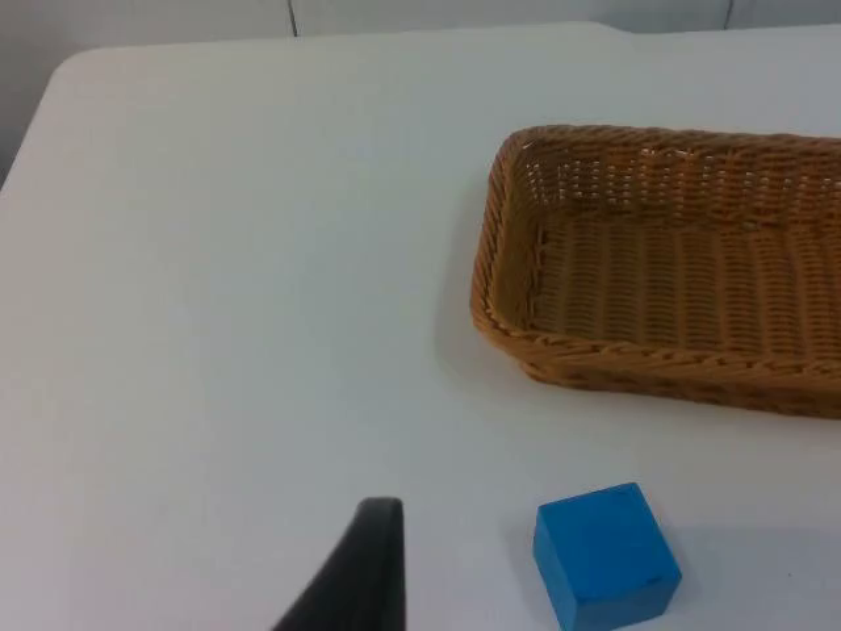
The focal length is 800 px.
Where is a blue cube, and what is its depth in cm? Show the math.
Location: (605, 556)
Edges: (541, 580), (665, 539)
Size in the image = sqrt((665 - 541)^2 + (580 - 539)^2) = 131 px
Physical size ≈ 6.4 cm
Depth = focal length * physical size / size in the image = 800 * 6.4 / 131 = 39.1 cm
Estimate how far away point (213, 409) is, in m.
0.48
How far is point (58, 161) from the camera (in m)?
0.64
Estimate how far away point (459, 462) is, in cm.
45.2
